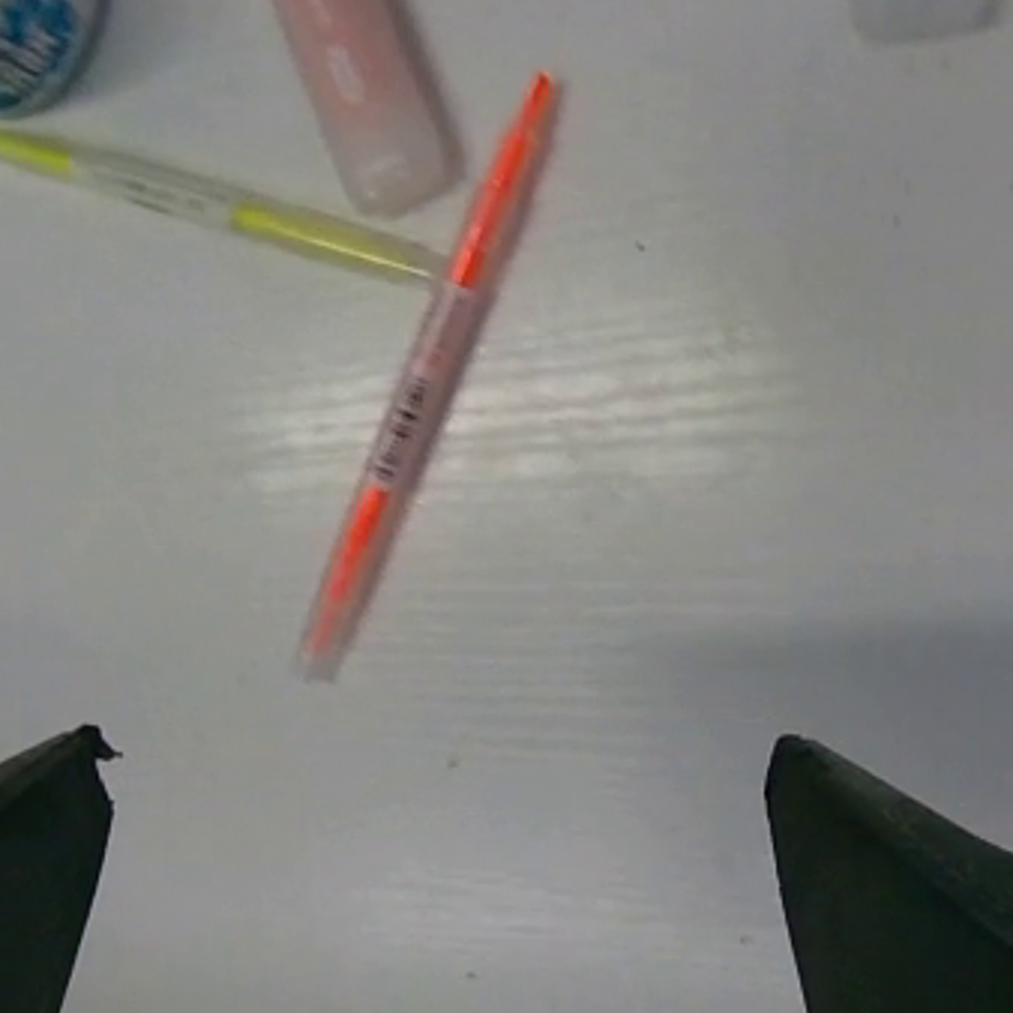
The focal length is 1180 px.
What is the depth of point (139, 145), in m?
0.285
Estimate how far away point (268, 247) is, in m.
0.275
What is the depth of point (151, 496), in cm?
29.8
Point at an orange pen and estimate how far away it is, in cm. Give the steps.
Pixel: (424, 385)
Edge pixels: (313, 675), (553, 77)
Size in pixels = √((553 − 313)² + (675 − 77)²) = 644 px
True size ≈ 14.4 cm
Distance = focal length × true size / size in pixels = 1180 × 14.4 / 644 = 26.4 cm
